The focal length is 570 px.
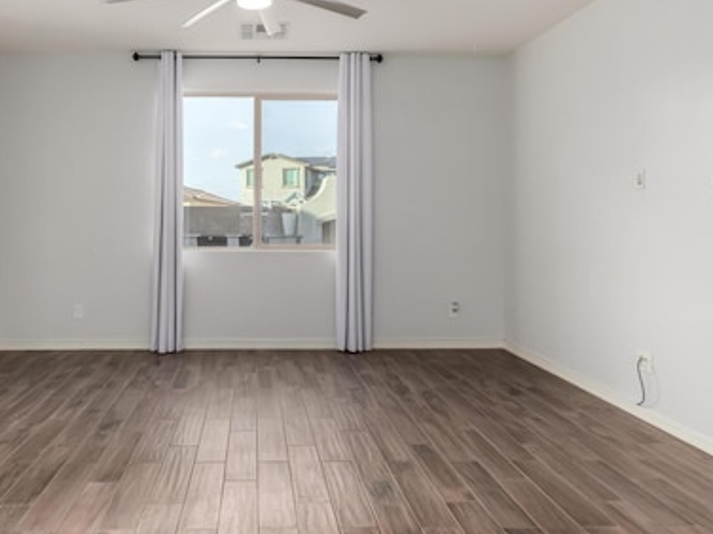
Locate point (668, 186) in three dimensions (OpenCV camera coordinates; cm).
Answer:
(166, -46, 340)

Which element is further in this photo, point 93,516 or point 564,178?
point 564,178

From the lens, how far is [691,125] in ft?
10.6

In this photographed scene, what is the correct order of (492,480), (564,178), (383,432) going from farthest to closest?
(564,178) > (383,432) > (492,480)

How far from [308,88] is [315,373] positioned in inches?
97.5

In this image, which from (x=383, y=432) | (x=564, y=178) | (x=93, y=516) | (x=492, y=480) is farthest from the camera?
(x=564, y=178)

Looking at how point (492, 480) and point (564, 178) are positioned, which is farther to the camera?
point (564, 178)

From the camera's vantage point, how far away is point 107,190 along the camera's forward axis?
4653 millimetres

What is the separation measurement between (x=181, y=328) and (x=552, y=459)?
3054 mm

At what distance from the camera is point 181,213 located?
4.67 meters

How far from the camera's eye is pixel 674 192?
3.36 meters

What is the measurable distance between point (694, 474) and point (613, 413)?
2.68 feet

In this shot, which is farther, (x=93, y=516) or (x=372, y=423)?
(x=372, y=423)

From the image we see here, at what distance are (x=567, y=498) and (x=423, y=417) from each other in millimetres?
1028

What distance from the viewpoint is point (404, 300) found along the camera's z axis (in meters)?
5.24

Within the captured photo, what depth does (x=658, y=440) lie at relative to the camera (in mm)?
3317

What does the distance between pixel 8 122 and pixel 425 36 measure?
3618 millimetres

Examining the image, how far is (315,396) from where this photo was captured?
3.77 meters

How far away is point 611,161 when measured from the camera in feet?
12.7

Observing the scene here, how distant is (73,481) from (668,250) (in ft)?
10.6

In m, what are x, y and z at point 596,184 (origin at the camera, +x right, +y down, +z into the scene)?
(1.55, -0.56, 4.04)

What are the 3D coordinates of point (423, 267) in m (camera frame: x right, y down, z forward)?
(0.56, -0.01, 5.25)

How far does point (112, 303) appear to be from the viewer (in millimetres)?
4747
